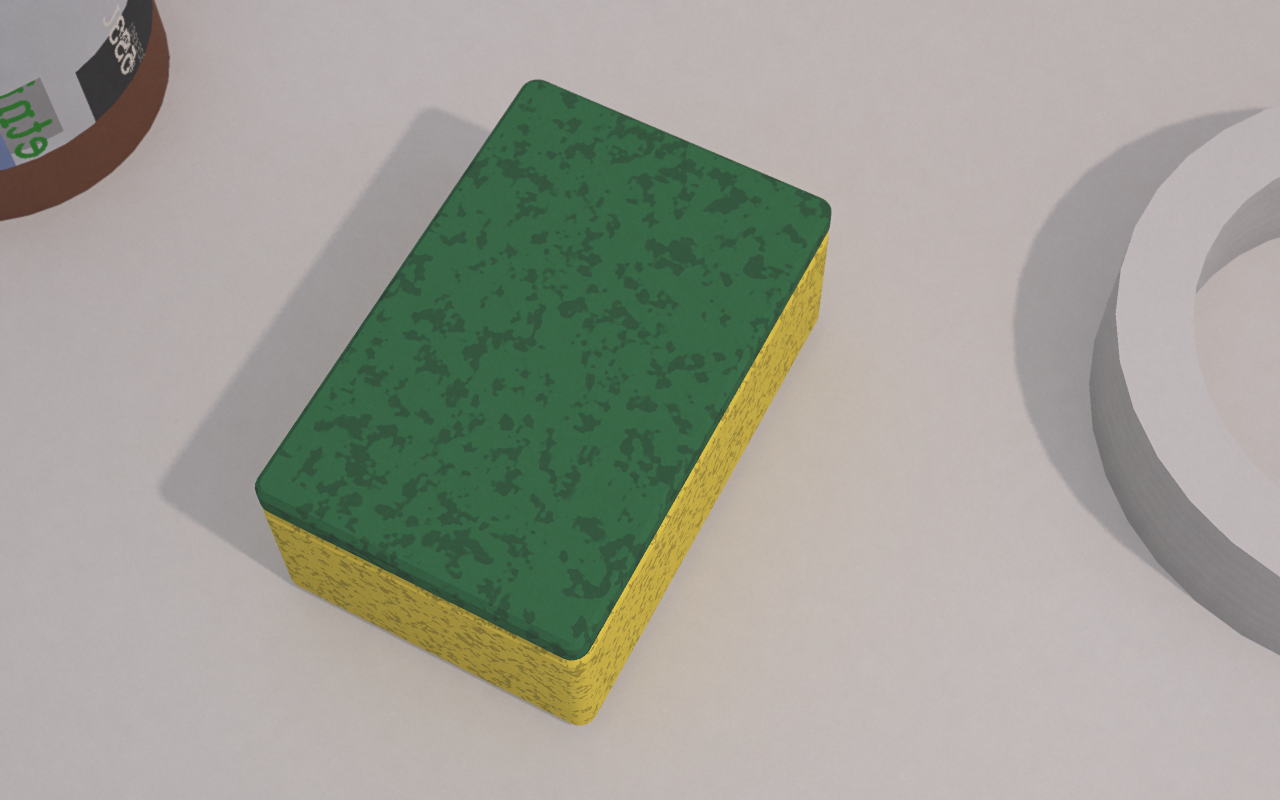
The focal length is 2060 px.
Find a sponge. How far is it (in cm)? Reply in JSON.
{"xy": [550, 397], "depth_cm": 31.6}
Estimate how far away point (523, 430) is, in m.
0.313
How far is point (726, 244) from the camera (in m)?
0.328
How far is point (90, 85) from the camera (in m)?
0.359
